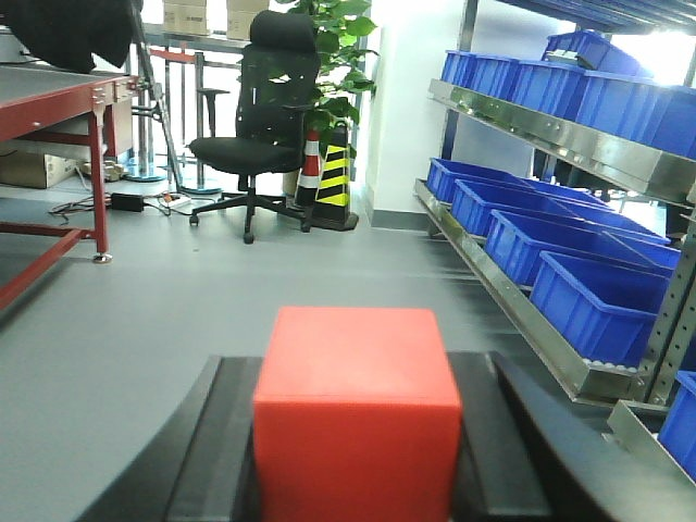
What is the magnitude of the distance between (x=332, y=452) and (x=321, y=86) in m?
3.691

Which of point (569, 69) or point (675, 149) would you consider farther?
point (569, 69)

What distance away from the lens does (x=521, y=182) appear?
2957 mm

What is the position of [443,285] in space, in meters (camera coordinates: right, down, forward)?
(0.484, 0.215, 2.716)

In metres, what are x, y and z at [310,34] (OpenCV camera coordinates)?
(-0.216, -1.228, 3.177)

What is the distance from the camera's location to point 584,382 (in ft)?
4.525

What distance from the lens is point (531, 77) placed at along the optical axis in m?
1.966

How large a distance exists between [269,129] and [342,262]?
106.4 centimetres

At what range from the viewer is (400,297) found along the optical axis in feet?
8.369

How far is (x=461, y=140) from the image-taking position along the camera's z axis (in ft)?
10.867

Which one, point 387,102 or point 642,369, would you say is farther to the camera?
point 387,102

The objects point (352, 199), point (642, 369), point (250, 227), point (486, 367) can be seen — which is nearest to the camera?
point (486, 367)

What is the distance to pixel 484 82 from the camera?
2.394m

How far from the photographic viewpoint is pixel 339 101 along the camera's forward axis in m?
3.638

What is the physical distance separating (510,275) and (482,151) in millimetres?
1570

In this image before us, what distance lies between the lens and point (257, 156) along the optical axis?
296.3cm

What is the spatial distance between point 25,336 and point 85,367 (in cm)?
29.5
